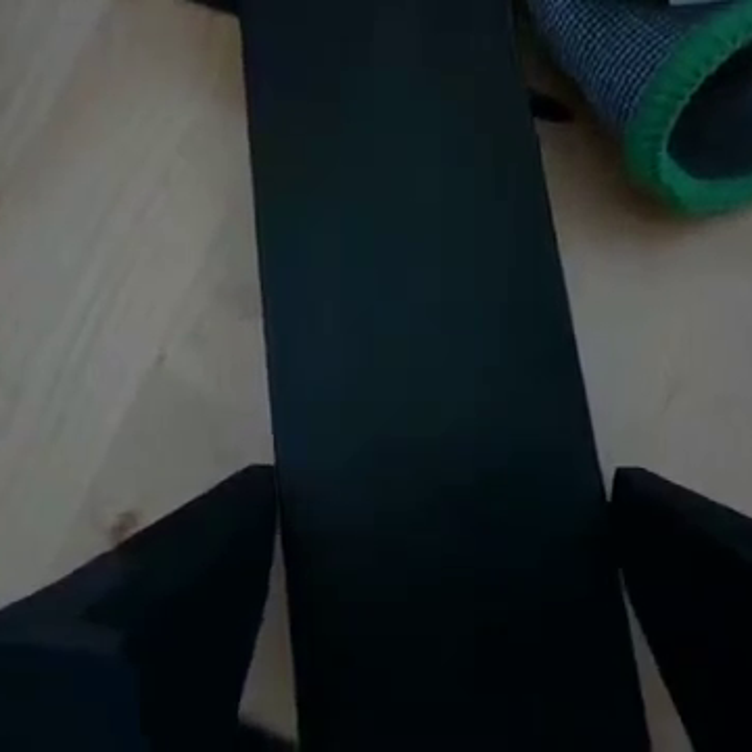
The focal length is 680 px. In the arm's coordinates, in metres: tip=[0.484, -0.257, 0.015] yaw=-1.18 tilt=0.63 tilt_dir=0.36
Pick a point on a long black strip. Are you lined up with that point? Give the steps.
Long black strip: pixel (460, 629)
Going straight down, the gripper lands at: (440, 496)
Gap right in the image ≈ 0.002 m
Gap up in the image ≈ -0.021 m
Image right, in the arm's axes = (cos(yaw), sin(yaw)) = (cos(-1.18), sin(-1.18)) = (0.381, -0.925)
Image up, in the arm's axes = (-sin(yaw), cos(yaw)) = (0.925, 0.381)
Move = gap right * image right + gap up * image up = 0.002 * (0.381, -0.925) + (-0.021) * (0.925, 0.381) = (-0.019, -0.010) m
Target = tip + move = (0.484, -0.257) + (-0.019, -0.010) = (0.465, -0.267) m
Length of the move = sqrt((-0.019)^2 + (-0.010)^2) = 0.021 m
Lined up (within 0.02 m)? 0.021 >= 0.02, so no
